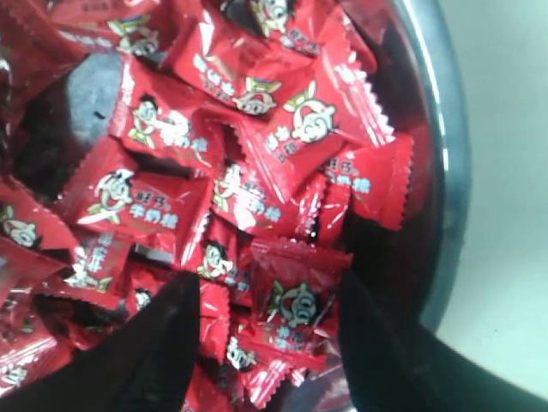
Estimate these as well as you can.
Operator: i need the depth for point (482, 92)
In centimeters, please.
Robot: 13.2 cm
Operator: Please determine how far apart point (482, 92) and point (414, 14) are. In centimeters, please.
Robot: 5.6 cm
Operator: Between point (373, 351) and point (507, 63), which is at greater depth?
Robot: Point (507, 63)
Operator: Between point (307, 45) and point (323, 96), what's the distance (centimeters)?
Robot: 1.6 cm
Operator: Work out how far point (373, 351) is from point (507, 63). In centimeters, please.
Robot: 9.7 cm
